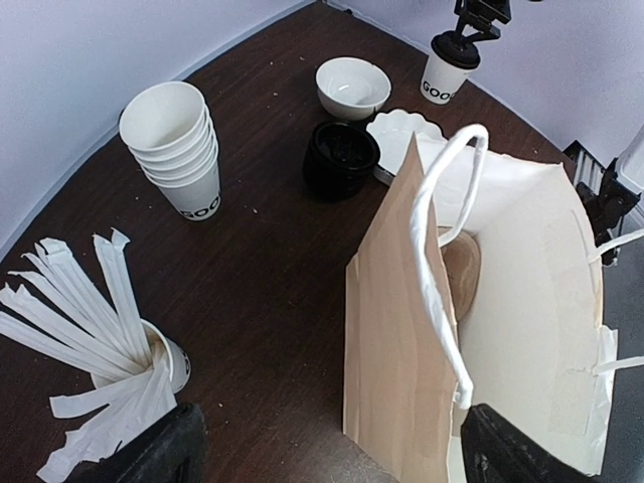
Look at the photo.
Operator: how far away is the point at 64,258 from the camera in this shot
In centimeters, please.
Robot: 17.6
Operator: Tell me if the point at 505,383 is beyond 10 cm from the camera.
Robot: Yes.
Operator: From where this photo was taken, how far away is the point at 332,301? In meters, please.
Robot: 0.416
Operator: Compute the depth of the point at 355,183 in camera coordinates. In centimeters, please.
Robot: 41.7
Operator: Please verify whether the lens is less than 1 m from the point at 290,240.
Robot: Yes.
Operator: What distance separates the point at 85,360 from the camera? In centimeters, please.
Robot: 23.2
